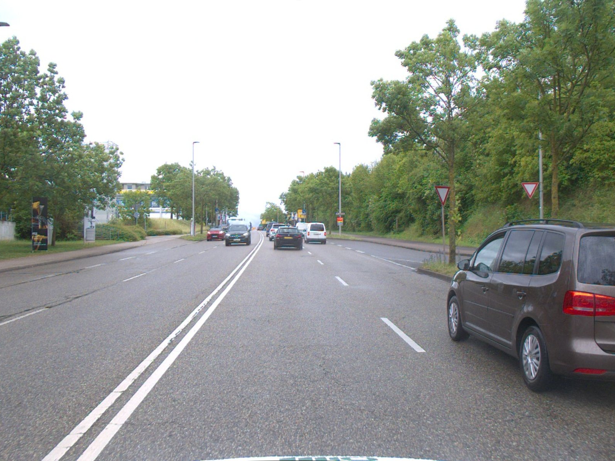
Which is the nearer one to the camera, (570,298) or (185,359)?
(570,298)

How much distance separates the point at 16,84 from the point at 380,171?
49.1 metres

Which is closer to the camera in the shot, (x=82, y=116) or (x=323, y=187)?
(x=82, y=116)

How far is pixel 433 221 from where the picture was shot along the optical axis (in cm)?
5049

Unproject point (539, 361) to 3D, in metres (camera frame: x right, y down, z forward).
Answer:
(2.13, 1.14, 5.73)

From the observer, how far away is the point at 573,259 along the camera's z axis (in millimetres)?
5832

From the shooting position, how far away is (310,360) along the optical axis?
7330 millimetres

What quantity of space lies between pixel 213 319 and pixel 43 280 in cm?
1157

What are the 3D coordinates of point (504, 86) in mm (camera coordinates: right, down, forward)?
(4612, -3212, 14587)

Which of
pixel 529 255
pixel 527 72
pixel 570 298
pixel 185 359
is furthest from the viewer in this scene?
pixel 527 72

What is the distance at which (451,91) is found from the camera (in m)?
21.6

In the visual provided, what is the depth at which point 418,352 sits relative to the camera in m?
7.81

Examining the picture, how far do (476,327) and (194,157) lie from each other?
63.5m

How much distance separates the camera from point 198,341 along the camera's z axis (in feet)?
27.6

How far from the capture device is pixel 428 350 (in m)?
7.93

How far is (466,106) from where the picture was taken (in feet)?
74.0

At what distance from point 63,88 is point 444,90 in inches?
820

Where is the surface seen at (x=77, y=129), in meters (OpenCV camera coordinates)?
(-12.56, -5.24, 33.58)

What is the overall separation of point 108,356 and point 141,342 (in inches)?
34.0

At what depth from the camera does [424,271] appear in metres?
22.2

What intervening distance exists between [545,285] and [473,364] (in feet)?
5.24

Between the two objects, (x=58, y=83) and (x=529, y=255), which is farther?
(x=58, y=83)

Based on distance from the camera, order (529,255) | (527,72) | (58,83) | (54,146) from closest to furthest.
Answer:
(529,255), (527,72), (58,83), (54,146)
